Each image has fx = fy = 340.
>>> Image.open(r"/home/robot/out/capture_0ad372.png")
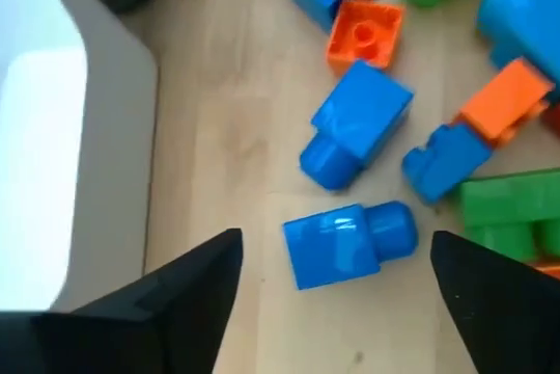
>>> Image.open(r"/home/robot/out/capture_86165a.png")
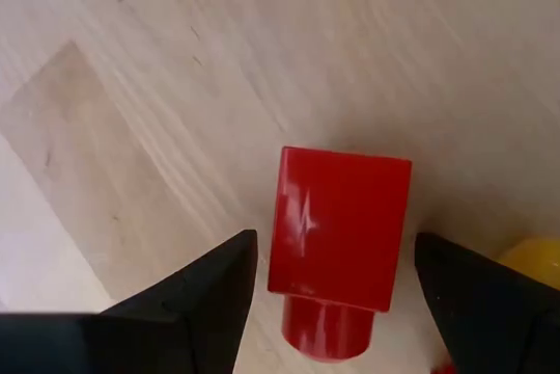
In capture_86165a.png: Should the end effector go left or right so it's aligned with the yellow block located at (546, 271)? right
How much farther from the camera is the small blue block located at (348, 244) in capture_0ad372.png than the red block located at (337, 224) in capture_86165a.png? 7.3 cm
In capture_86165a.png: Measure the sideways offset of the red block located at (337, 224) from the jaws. 0.4 cm left
